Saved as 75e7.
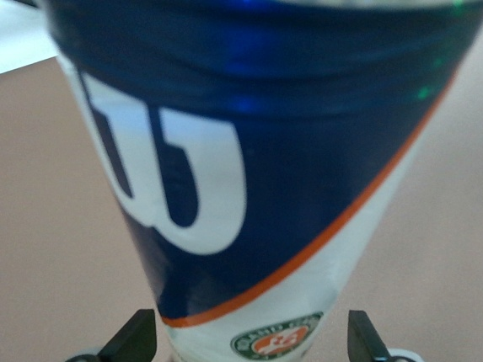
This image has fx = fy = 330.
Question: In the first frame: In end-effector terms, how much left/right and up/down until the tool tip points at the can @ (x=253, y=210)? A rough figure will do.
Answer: Right: 0 inches, up: 3 inches.

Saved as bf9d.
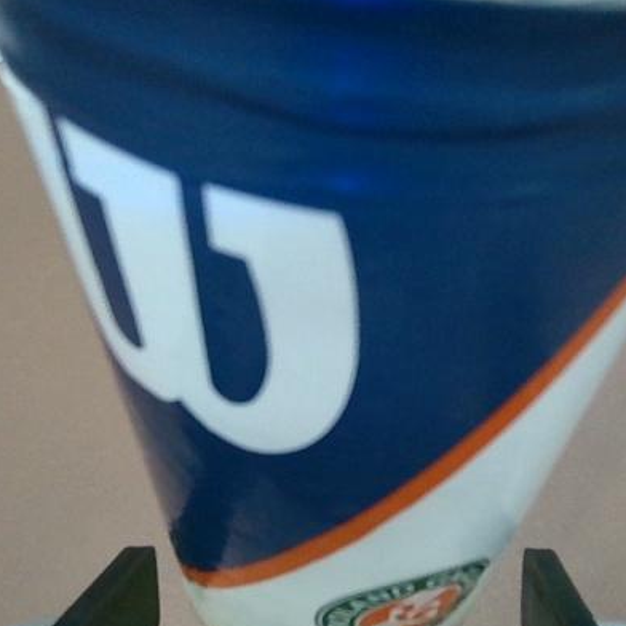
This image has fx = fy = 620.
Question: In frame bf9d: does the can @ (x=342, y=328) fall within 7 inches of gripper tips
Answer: Yes.

